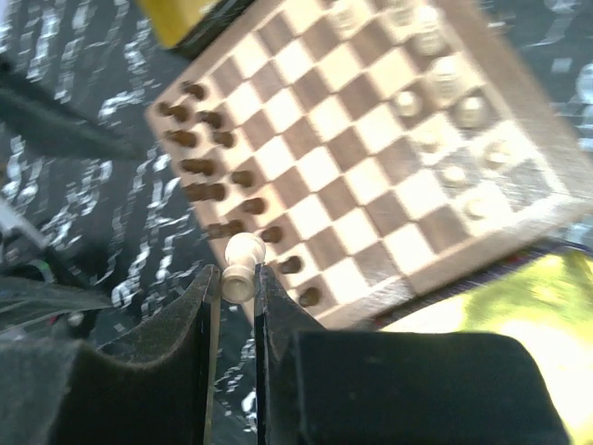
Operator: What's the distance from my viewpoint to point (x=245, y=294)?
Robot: I'd estimate 14 cm.
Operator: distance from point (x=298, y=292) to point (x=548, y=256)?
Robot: Estimated: 19 cm.
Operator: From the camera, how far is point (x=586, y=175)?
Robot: Approximately 28 cm.
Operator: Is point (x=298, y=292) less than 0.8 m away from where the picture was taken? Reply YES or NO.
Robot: YES
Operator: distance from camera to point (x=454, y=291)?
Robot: That's 29 cm.
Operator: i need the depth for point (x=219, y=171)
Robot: Its depth is about 38 cm.
